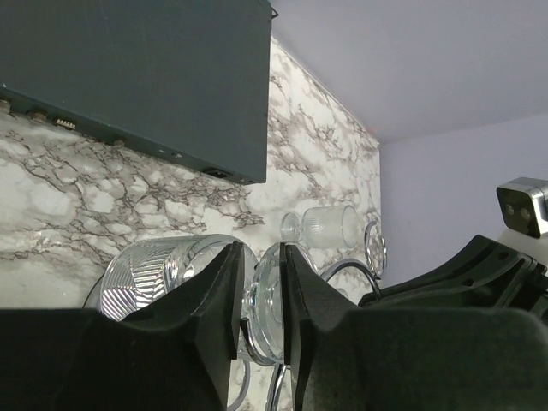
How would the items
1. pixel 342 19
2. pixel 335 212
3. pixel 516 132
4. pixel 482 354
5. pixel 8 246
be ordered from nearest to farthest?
pixel 482 354, pixel 8 246, pixel 335 212, pixel 342 19, pixel 516 132

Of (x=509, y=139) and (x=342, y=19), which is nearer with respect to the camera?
(x=342, y=19)

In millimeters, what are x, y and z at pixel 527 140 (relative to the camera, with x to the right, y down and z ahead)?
(639, -175, 845)

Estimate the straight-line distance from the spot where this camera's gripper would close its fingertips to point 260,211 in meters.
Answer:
0.379

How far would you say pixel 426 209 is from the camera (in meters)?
0.955

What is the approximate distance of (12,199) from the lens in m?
0.267

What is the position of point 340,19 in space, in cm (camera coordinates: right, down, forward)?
(10.6, -31.9, 55.7)

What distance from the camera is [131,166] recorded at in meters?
0.353

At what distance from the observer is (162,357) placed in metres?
0.050

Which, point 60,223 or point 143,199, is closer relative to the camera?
point 60,223

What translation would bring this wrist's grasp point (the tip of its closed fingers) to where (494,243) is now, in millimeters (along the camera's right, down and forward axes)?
(180, 8, 116)

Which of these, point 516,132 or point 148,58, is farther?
point 516,132

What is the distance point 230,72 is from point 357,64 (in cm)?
35.4

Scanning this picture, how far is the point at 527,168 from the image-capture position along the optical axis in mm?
836

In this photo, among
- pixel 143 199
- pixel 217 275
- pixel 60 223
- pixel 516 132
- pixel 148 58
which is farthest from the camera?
pixel 516 132

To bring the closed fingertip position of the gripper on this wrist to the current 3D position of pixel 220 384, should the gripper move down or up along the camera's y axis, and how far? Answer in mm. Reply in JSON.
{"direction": "down", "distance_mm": 30}

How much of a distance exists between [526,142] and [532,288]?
785 mm

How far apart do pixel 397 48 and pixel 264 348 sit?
0.642 metres

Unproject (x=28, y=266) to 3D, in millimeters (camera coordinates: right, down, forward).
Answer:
(-203, 47, 272)

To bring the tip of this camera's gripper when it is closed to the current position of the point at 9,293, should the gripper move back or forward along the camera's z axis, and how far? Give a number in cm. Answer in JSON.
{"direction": "forward", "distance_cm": 11.1}

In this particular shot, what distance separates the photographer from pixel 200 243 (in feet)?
0.607

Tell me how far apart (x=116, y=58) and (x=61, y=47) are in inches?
1.85

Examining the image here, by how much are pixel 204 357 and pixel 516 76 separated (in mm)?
865

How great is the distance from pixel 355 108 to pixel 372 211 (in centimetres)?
28.3

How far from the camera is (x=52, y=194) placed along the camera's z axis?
0.953 feet

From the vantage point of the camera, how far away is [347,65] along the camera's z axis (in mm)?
682

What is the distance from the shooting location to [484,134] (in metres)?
0.905
